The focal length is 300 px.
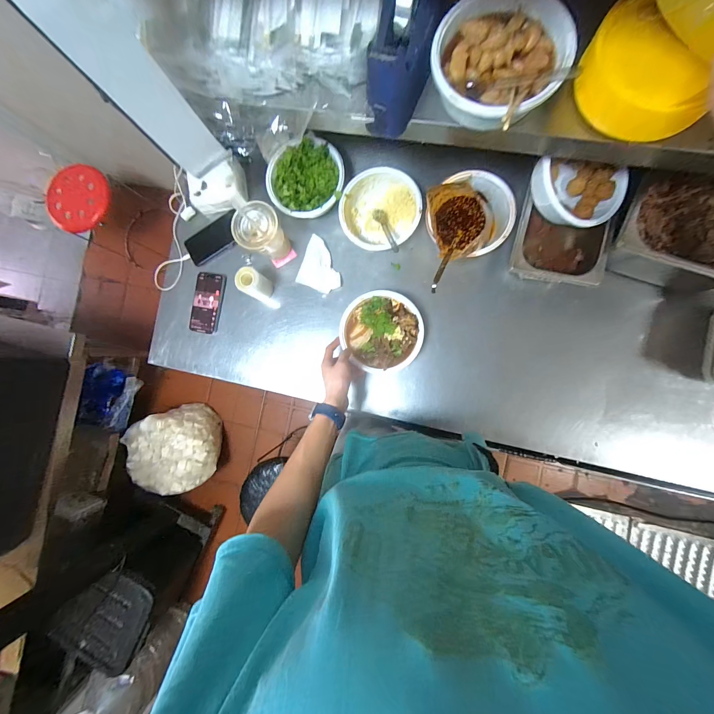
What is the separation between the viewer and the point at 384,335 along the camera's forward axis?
61.1cm

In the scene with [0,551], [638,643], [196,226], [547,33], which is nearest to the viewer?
[638,643]

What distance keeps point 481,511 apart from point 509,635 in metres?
0.13

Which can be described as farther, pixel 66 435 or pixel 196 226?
pixel 66 435

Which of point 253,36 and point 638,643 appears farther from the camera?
point 253,36

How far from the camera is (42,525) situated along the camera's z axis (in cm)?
106.4

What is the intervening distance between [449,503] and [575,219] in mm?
512

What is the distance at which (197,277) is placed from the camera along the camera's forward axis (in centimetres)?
73.0

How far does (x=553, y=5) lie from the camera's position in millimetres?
376

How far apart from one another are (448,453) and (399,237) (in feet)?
1.52

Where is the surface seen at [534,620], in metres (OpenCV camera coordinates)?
(0.117, 0.174, 0.198)

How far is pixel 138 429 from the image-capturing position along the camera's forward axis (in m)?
1.34

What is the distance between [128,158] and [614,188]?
7.832 feet

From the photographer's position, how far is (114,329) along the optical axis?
5.684ft

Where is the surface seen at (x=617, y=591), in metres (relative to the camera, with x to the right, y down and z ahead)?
(0.182, 0.164, 0.210)

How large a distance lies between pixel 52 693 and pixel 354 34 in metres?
2.28

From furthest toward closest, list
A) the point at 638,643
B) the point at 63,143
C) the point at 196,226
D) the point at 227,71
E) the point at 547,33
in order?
the point at 63,143, the point at 196,226, the point at 227,71, the point at 547,33, the point at 638,643

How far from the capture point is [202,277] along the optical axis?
2.394ft

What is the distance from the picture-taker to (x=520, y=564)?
248 millimetres

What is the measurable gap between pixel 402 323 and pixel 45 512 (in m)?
1.40

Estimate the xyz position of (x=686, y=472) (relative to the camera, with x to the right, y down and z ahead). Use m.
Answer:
(0.643, 0.226, 0.586)

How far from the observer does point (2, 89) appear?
130.7 centimetres

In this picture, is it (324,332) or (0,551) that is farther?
(0,551)
